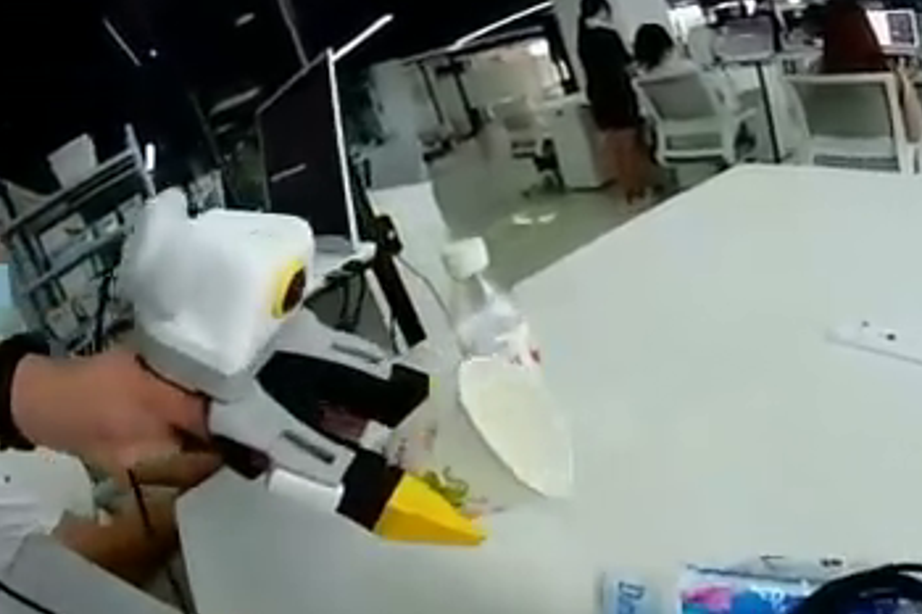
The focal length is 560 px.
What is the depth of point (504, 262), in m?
3.340
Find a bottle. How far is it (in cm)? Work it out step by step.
Position in the image: (491, 325)
Edges: (453, 325), (510, 297)
Span in the image = √((510 − 453)² + (325 − 297)²) = 64 px
Actual span ≈ 4.5 cm
Distance from the camera = focal length × actual span / span in the image = 560 × 4.5 / 64 = 39.4 cm
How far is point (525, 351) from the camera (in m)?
0.404
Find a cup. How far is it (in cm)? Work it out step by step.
Position in the image: (486, 441)
Edges: (461, 363), (495, 509)
Span in the image = √((495 − 461)² + (509 − 363)²) = 150 px
Actual span ≈ 6.5 cm
Distance from the camera = focal length × actual span / span in the image = 560 × 6.5 / 150 = 24.3 cm
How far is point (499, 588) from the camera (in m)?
0.337
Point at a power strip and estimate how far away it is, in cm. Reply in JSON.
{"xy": [873, 338], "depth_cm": 41.7}
